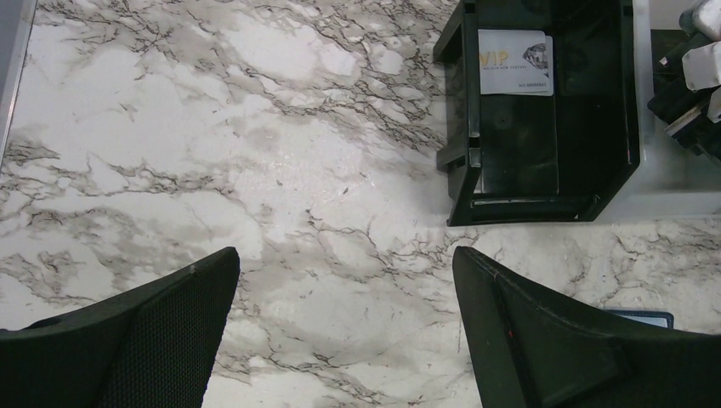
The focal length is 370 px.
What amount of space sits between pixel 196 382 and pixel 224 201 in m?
0.213

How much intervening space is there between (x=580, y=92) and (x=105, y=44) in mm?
386

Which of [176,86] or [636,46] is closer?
[636,46]

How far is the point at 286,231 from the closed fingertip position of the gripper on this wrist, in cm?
16.8

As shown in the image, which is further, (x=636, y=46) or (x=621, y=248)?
(x=621, y=248)

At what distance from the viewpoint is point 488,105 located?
1.043 ft

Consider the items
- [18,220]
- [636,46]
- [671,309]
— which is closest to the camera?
[636,46]

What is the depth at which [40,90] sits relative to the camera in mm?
296

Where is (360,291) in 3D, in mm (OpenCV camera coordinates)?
(-3, 70, 311)

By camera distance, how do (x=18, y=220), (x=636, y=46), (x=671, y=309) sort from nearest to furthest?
(x=636, y=46)
(x=18, y=220)
(x=671, y=309)

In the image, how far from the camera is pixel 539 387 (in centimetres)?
8.0

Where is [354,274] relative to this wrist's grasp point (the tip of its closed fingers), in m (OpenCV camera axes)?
(0.000, 0.037, 0.161)

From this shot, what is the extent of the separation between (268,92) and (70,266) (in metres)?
0.214

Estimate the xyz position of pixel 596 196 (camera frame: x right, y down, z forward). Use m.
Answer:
(0.176, -0.009, 0.276)

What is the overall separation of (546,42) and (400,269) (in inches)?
9.31

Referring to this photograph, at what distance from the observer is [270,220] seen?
1.006 ft

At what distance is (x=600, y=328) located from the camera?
66mm

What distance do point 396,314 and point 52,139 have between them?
0.316m

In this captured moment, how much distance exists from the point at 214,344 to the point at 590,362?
10.9 cm

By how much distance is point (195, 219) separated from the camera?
0.302 metres

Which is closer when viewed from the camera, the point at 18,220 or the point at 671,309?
the point at 18,220

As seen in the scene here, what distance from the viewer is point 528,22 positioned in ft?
1.005

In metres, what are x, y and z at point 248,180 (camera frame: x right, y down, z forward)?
(-0.096, -0.023, 0.306)

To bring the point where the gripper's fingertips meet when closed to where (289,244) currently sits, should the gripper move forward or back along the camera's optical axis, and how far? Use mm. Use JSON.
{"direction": "forward", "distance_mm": 158}

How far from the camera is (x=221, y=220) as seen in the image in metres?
0.304

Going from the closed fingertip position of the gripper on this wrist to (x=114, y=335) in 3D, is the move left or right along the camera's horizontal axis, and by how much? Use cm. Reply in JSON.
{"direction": "left", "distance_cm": 4.3}

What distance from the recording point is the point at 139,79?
30.1cm
